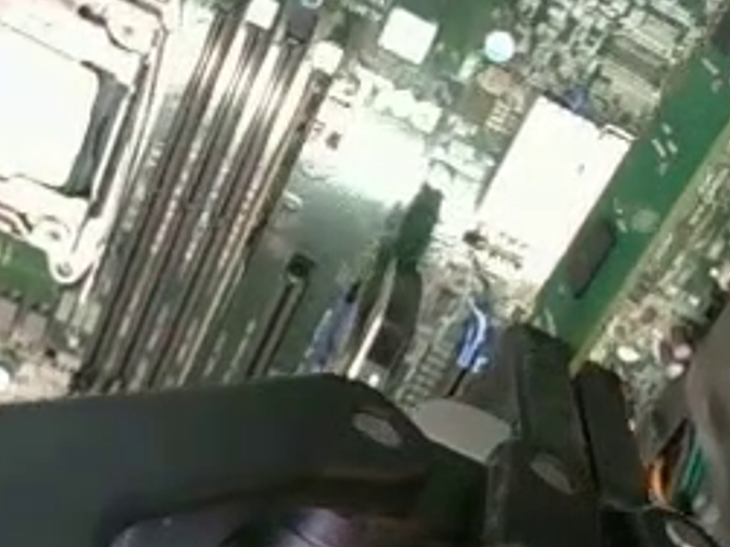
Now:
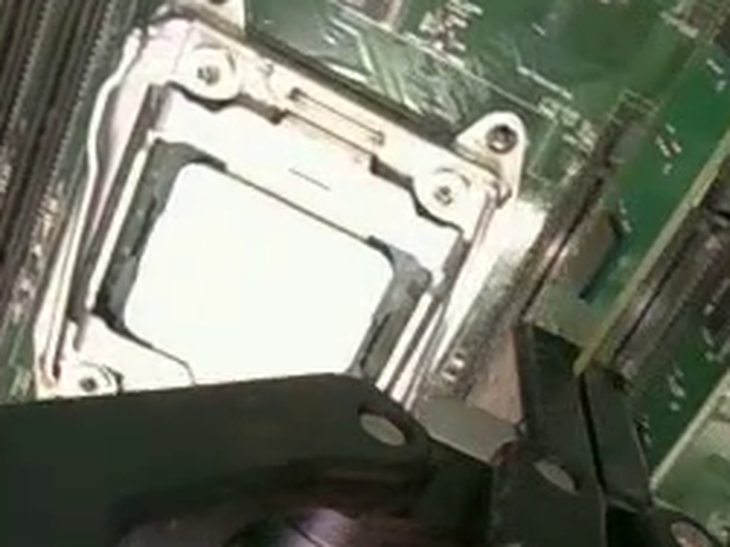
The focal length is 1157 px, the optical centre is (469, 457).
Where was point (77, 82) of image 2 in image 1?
out of view
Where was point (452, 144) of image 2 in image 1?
out of view
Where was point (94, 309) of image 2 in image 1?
out of view
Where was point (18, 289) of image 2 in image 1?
out of view
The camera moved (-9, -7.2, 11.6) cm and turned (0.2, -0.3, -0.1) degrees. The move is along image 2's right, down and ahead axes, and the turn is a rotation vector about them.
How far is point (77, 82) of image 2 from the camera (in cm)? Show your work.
Match in image 1: out of view, so can't triangulate
Depth by eye ~ 20.6 cm
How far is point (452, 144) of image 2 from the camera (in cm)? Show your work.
Match in image 1: out of view, so can't triangulate
Depth by eye ~ 21.0 cm
